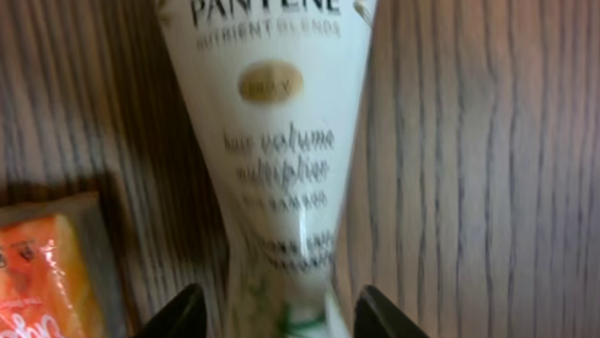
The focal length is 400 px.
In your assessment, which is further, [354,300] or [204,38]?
[354,300]

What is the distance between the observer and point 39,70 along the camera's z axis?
0.111 metres

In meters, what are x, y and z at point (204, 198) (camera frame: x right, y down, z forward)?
(-0.031, 0.010, 0.128)

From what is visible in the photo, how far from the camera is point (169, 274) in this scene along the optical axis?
131 millimetres

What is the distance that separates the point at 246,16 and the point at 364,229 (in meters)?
0.095

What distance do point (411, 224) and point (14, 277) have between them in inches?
4.84

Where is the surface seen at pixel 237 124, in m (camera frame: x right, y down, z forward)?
(-0.012, -0.008, 0.074)

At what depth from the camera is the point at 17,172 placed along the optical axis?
11.6 centimetres

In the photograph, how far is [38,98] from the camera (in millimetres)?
112

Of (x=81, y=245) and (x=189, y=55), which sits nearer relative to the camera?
(x=189, y=55)

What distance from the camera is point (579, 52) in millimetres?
145

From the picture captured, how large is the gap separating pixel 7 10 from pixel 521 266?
7.72 inches

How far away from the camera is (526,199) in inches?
6.09

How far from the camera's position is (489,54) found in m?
0.139

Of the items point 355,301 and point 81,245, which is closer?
point 81,245

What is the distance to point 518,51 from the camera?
14.1cm

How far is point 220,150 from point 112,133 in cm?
5.9

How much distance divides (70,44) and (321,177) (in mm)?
87

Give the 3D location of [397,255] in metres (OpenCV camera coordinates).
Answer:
(0.036, 0.032, 0.149)

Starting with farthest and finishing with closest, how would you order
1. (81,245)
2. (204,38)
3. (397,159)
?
(397,159) → (81,245) → (204,38)

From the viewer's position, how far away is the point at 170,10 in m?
0.074

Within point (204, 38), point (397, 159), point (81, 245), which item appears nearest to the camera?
point (204, 38)

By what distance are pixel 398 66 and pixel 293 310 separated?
0.088 m
